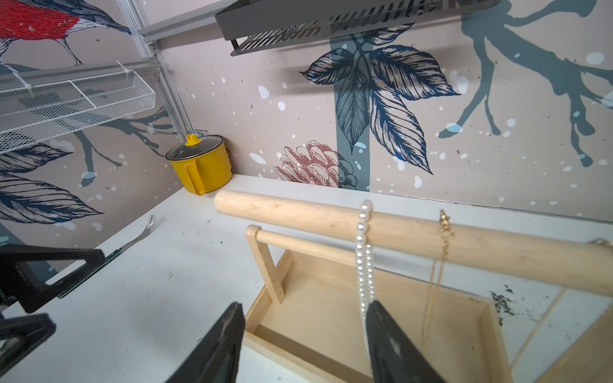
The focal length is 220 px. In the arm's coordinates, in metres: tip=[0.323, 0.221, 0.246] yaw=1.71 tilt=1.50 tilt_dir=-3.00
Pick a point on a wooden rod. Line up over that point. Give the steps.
Wooden rod: at (401, 234)
Spot straight below the gripper: below the picture
Gap right in the picture: about 0.050 m
Gap up in the picture: about 0.027 m
Picture right, in the arm's axes = (cos(yaw), sin(yaw)) = (cos(1.71), sin(1.71)) = (-0.139, 0.990)
Picture up, in the arm's axes = (-sin(yaw), cos(yaw)) = (-0.990, -0.139)
Move = gap right * picture right + gap up * picture up = 0.050 * (-0.139, 0.990) + 0.027 * (-0.990, -0.139) = (-0.034, 0.046) m
Goal = tip + move = (0.323, 0.221) + (-0.034, 0.046) = (0.289, 0.267) m
Distance to move = sqrt((-0.034)^2 + 0.046^2) = 0.057 m
Already lined up (within 0.02 m)? 0.057 >= 0.02, so no
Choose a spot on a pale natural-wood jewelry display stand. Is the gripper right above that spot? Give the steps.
Pale natural-wood jewelry display stand: at (303, 329)
Spot straight below the gripper: below the picture
Gap right in the picture: about -0.037 m
Gap up in the picture: about 0.118 m
Picture right, in the arm's axes = (cos(yaw), sin(yaw)) = (cos(1.71), sin(1.71)) = (-0.139, 0.990)
Picture up, in the arm's axes = (-sin(yaw), cos(yaw)) = (-0.990, -0.139)
Move = gap right * picture right + gap up * picture up = -0.037 * (-0.139, 0.990) + 0.118 * (-0.990, -0.139) = (-0.112, -0.053) m
Goal = tip + move = (0.323, 0.221) + (-0.112, -0.053) = (0.211, 0.168) m
Distance to move = sqrt((-0.112)^2 + (-0.053)^2) = 0.124 m
Lined up (within 0.02 m)? 0.124 >= 0.02, so no
